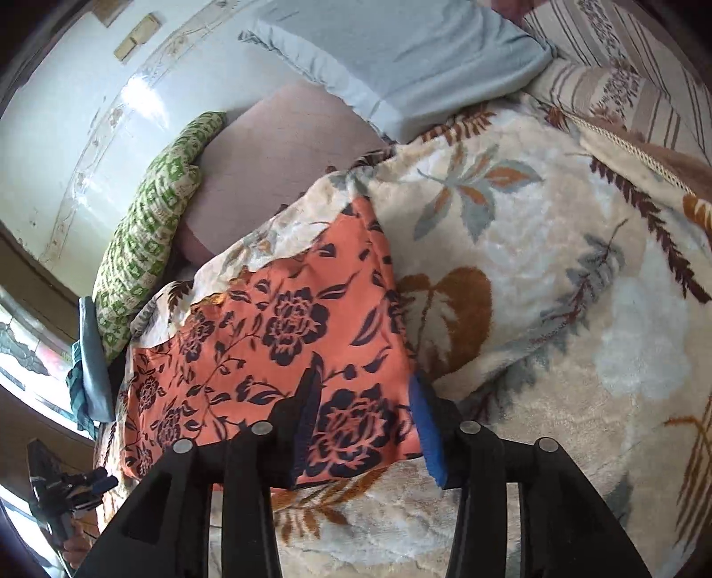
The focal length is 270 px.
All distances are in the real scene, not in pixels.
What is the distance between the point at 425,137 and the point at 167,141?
0.75 metres

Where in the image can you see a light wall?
(58,116)

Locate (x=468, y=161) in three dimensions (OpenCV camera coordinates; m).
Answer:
(0.134, -0.177, 0.289)

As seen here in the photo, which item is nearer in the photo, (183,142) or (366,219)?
(366,219)

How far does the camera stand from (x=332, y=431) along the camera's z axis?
0.535ft

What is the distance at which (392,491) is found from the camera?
0.500ft

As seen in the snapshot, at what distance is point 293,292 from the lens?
0.26 m

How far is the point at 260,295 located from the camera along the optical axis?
0.935 feet

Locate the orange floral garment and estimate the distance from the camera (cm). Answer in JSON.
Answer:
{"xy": [276, 337], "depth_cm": 24.5}

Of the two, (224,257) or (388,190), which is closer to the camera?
(388,190)

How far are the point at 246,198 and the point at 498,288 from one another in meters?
0.48

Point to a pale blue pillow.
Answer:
[392, 58]

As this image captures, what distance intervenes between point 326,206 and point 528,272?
0.979ft

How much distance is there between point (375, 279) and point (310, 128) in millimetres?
383

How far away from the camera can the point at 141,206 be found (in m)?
0.40

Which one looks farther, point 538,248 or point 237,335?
point 237,335

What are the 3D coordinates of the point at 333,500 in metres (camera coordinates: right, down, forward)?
(-0.020, 0.146, 0.163)

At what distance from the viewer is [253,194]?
474mm

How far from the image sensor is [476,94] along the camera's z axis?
26.9cm

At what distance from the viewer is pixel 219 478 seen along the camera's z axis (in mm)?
59

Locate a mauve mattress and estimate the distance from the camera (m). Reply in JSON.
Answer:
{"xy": [285, 150], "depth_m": 0.440}
